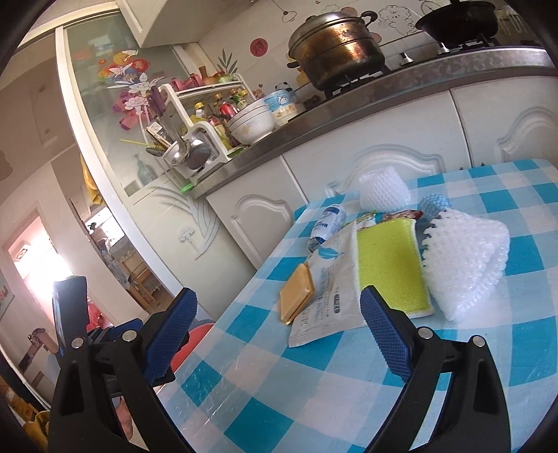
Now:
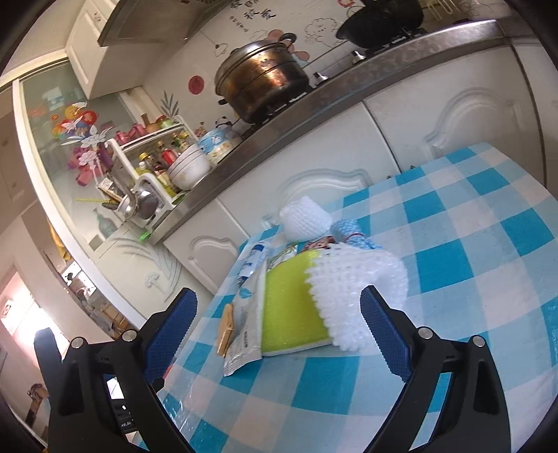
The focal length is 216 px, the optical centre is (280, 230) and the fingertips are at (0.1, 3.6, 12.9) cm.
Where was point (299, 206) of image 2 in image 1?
[385, 175]
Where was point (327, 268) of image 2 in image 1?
[453, 229]
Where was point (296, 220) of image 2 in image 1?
[380, 188]
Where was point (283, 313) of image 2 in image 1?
[380, 278]
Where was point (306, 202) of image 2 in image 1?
[392, 173]
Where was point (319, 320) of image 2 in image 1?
[423, 288]
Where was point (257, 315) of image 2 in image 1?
[355, 276]
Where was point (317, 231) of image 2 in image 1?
[397, 204]
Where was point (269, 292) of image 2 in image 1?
[362, 254]
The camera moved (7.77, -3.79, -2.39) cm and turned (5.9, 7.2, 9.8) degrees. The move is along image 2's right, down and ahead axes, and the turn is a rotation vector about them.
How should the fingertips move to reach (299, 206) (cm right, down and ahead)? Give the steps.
In image 1: (385, 175)
Lens distortion: too large to triangulate
Depth ≈ 35.1 cm
Right of the camera = (x − centre x) × depth ÷ focal length = (299 − 280) × 35.1 ÷ 216 = 3.1 cm
Down from the camera = (y − centre y) × depth ÷ focal length = (206 − 230) × 35.1 ÷ 216 = -3.9 cm
From the fingertips = (right, down, depth) − fingertips = (3.1, -3.9, 35.1) − (0.1, 3.6, 12.9) = (3.0, -7.5, 22.2) cm
If I closed now, would that point be between the fingertips? no
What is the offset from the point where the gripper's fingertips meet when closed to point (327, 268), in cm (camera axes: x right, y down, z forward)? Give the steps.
In image 1: (453, 229)
Lens distortion: too large to triangulate
Depth ≈ 16.5 cm
Right of the camera = (x − centre x) × depth ÷ focal length = (327 − 280) × 16.5 ÷ 216 = 3.6 cm
Down from the camera = (y − centre y) × depth ÷ focal length = (268 − 230) × 16.5 ÷ 216 = 2.9 cm
From the fingertips = (right, down, depth) − fingertips = (3.6, 2.9, 16.5) − (0.1, 3.6, 12.9) = (3.5, -0.7, 3.6) cm
If I closed now, would that point be between the fingertips? no
